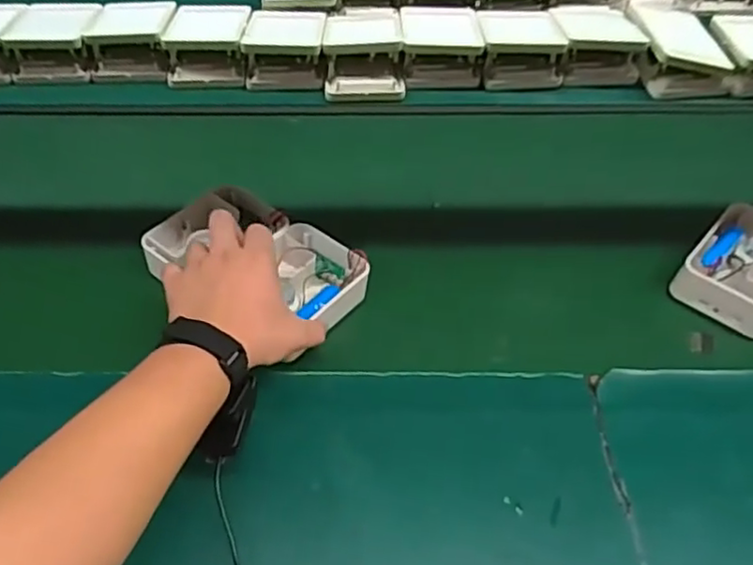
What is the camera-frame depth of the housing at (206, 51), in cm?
85.5
